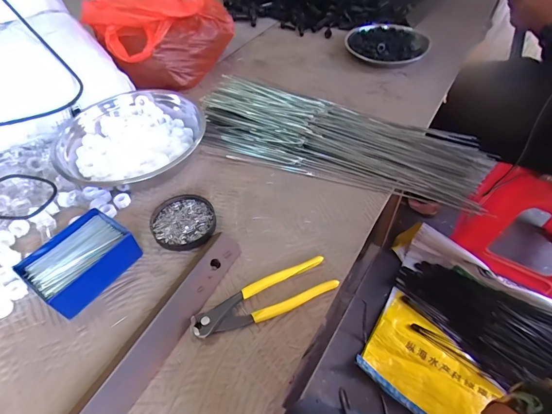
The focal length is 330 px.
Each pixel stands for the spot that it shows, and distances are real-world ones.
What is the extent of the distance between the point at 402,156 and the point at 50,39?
1.938 ft

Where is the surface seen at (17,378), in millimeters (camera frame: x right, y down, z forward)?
(-266, 176, 344)

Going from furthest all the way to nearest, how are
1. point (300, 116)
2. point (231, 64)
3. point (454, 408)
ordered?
point (454, 408)
point (231, 64)
point (300, 116)

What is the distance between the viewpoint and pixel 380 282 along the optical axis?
1286mm

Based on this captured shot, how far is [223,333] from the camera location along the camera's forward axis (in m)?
0.363

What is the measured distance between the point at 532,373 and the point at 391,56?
3.526 feet

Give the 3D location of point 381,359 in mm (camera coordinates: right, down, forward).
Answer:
(339, 490, 1074)

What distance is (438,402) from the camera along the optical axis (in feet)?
3.236

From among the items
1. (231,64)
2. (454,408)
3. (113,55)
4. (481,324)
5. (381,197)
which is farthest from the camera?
(481,324)

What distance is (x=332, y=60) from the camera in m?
0.752

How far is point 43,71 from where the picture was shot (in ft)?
1.715

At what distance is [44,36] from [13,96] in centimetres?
11.4

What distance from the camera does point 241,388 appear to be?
32.9cm

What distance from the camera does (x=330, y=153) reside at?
53.3 cm

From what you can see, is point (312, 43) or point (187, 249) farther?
point (312, 43)

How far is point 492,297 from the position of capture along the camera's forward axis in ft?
3.894

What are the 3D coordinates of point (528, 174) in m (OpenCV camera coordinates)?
(0.759, -0.099, 1.006)

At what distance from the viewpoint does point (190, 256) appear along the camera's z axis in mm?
426

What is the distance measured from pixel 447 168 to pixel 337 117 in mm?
192

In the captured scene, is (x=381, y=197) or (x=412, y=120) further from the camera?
(x=412, y=120)

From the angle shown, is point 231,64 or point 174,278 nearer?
point 174,278

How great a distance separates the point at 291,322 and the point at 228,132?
1.160 ft

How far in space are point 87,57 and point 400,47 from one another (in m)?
0.647
